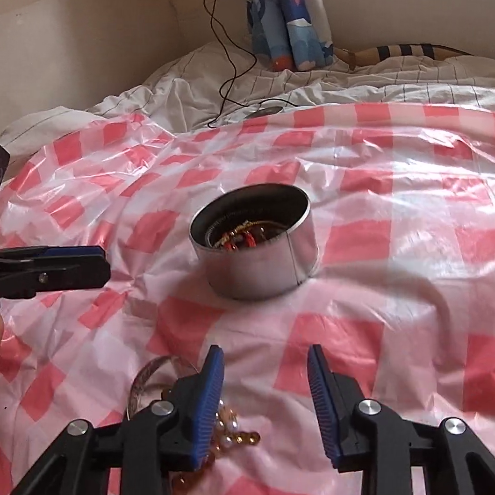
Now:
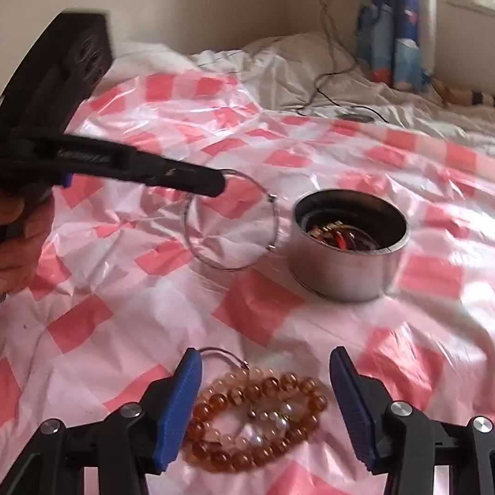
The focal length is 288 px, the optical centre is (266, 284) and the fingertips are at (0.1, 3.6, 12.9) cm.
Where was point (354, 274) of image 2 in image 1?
[263, 269]
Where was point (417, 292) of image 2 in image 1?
[342, 264]
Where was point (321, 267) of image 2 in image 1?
[229, 273]
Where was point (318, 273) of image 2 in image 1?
[228, 279]
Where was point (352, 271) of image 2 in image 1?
[260, 267]
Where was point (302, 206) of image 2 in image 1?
[202, 219]
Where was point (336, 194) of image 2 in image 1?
[234, 195]
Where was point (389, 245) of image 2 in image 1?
[289, 227]
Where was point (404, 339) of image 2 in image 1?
[332, 318]
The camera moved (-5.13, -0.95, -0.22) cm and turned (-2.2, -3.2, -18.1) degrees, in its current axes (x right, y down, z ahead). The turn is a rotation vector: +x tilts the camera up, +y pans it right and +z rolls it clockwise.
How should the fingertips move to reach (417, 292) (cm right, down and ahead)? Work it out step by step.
Same point in image 1: (342, 264)
Lens distortion: too large to triangulate
Depth ≈ 21.3 cm
Right of the camera ≈ 12.3 cm
Down from the camera ≈ 0.7 cm
Offset = (right, down, depth) - fingertips = (12.3, 0.7, 21.3) - (0.1, 3.6, 12.9) = (12.2, -2.9, 8.4) cm
Between the fingers? no
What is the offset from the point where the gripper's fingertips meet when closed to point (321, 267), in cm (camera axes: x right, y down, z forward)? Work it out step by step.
Same point in image 1: (229, 273)
Lens distortion: small
With the camera's turn undone = (229, 273) rotated by (2.2, 3.2, 18.1) degrees = (252, 254)
Disparity in x = 252 - 321 = -69 px
Pixels from centre = 252 - 266 = -14 px
Depth = (focal length × move right - pixels from centre × move ahead) / disparity = (288 × (-5.13) - (-14) × (-0.22)) / (-69) = (-1477.44 - 3.08) / (-69) = -1480.52 / (-69) = 21.5 cm
Right of the camera = (x - centre x) × depth / focal length = (321 - 266) × 21.5 / 288 = 4.1 cm
Down from the camera = (y - centre y) × depth / focal length = (267 - 284) × 21.5 / 288 = -1.3 cm
Offset = (right, down, depth) - fingertips = (4.1, -1.3, 21.5) - (0.1, 3.6, 12.9) = (4.0, -4.9, 8.6) cm
Between the fingers? no
